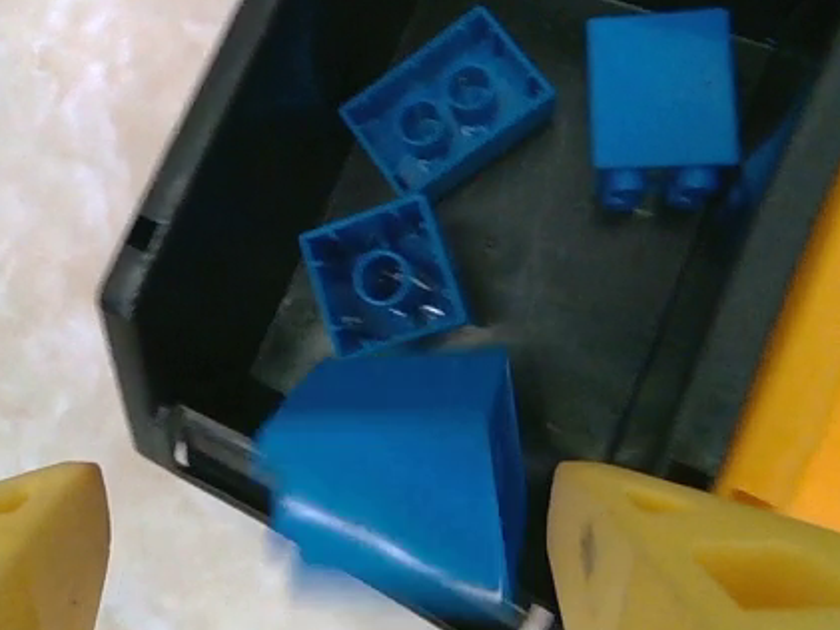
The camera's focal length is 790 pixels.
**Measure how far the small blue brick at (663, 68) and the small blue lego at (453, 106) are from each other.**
~5.1 centimetres.

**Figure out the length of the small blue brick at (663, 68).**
~4.7 centimetres.

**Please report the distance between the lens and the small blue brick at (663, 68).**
~18.5 centimetres.

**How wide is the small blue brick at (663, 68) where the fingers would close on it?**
~3.2 centimetres.

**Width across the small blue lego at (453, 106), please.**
~4.7 centimetres.

